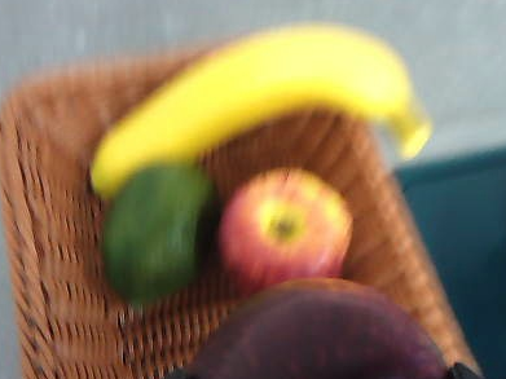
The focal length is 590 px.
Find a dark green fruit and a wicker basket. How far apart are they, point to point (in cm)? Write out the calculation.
Dark green fruit: at (157, 228), depth ≈ 30.1 cm
Wicker basket: at (47, 282), depth ≈ 29.0 cm
Offset in the image plane ≈ 5.7 cm
Depth offset = 30.1 - 29.0 = 1.1 cm
Distance = √(offset in the image plane² + depth offset²) = √(5.7² + 1.1²) = 5.8 cm
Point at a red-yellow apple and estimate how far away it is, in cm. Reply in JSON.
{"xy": [284, 225], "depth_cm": 29.6}
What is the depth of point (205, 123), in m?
0.327
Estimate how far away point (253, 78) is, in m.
0.321
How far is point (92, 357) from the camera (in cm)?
29.9
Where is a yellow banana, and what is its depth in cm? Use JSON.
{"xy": [254, 86], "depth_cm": 32.1}
